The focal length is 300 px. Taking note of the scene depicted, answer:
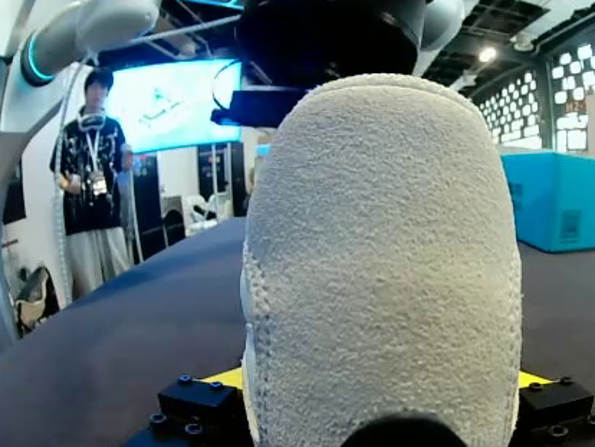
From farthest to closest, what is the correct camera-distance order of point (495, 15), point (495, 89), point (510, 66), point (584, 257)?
point (495, 89), point (510, 66), point (495, 15), point (584, 257)

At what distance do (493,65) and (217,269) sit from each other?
7.521m

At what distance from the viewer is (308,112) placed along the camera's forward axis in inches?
2.63

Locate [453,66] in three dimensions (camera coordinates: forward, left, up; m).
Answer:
(5.864, -3.423, 3.906)

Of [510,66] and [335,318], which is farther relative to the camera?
[510,66]

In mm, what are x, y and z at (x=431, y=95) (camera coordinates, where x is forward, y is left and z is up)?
(62, -30, 31)

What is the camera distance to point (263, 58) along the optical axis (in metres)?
0.107

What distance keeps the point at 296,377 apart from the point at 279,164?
44mm

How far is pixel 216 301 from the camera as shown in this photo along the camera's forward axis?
0.287m

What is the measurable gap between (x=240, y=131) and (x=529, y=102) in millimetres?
6218

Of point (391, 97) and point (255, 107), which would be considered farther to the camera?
point (255, 107)

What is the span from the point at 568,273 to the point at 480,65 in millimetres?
7374

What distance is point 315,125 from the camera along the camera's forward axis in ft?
0.213

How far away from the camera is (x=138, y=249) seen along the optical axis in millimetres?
2158

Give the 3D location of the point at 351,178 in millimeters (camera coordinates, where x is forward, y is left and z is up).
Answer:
(60, -11, 9)

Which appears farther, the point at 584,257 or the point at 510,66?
the point at 510,66

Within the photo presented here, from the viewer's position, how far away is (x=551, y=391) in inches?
2.13

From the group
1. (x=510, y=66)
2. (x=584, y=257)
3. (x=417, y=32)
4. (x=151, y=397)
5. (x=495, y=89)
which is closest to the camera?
(x=417, y=32)

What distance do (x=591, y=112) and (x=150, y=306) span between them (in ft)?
20.559

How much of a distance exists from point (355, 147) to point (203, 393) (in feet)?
0.263

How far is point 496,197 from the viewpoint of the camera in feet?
0.184

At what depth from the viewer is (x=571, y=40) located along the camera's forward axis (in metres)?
3.281

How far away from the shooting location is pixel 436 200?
0.182 ft
